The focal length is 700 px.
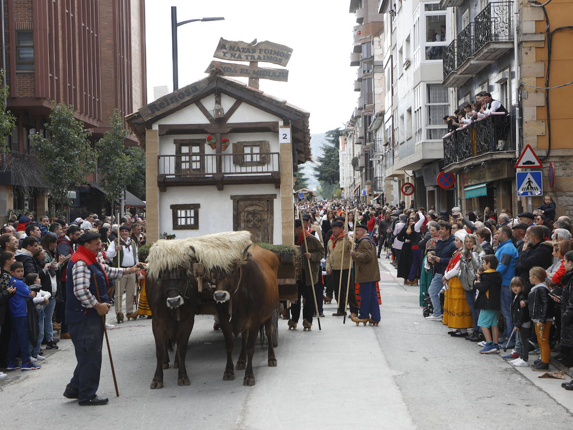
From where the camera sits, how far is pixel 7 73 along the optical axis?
3278 centimetres

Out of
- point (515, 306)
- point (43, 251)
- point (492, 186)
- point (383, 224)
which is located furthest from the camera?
point (383, 224)

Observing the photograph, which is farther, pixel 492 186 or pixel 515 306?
pixel 492 186

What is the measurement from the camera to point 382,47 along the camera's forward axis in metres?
61.9

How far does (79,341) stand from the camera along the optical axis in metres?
7.79

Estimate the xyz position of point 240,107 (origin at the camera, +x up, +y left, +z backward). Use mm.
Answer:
(2524, 1083, -16310)

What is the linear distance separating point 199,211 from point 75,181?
13.1 meters

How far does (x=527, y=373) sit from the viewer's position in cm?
911

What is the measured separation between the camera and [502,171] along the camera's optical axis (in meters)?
21.2

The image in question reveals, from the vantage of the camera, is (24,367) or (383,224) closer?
(24,367)

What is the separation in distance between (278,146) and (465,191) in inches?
461

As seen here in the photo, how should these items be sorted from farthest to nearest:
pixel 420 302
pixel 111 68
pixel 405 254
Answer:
pixel 111 68 > pixel 405 254 > pixel 420 302

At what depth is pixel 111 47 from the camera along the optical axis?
177 ft

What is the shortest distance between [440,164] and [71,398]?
81.3 ft

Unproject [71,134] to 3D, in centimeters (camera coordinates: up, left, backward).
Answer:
(323, 864, -2777)

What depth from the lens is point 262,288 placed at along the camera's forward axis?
905 centimetres

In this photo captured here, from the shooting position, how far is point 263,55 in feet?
55.2

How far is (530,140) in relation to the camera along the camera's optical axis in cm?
1981

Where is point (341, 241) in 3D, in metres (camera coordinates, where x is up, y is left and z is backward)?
(-0.54, -1.10, -14.06)

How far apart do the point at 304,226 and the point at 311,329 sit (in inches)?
101

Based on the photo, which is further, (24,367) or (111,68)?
(111,68)

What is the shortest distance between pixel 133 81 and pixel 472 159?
46.4 m

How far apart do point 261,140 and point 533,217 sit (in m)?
6.47
